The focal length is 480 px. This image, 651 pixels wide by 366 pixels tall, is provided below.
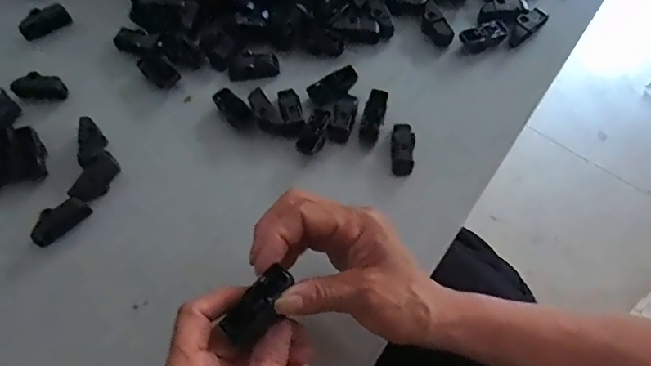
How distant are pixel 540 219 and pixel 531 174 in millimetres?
98

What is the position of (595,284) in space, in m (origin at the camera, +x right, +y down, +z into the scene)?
(0.536, 0.202, 0.953)

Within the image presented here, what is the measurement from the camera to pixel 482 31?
1.484ft

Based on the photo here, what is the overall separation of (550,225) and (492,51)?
67.4 cm

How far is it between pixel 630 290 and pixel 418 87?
0.748 m

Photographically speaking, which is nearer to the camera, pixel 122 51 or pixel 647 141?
pixel 122 51

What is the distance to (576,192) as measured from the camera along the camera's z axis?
1018 millimetres

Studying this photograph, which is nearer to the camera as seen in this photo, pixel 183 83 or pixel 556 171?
pixel 183 83

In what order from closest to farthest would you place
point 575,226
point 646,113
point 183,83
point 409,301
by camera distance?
point 409,301 → point 183,83 → point 575,226 → point 646,113

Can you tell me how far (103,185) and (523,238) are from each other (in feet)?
2.743

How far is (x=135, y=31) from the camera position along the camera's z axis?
0.463 metres

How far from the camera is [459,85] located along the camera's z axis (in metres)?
0.449

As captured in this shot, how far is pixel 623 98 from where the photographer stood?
3.620ft

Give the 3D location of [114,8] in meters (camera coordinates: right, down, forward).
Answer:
(-0.210, -0.173, 0.476)

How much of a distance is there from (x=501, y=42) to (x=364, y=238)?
0.275 metres

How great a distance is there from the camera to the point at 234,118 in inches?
16.54

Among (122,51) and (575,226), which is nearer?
(122,51)

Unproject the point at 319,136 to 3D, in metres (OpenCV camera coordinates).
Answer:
(-0.005, -0.040, 0.407)

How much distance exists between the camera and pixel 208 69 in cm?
44.7

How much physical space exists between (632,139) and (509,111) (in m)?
0.845

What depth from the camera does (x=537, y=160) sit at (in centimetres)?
104.5

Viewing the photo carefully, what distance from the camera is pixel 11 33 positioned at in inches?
18.79

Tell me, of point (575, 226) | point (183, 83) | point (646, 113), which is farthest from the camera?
point (646, 113)
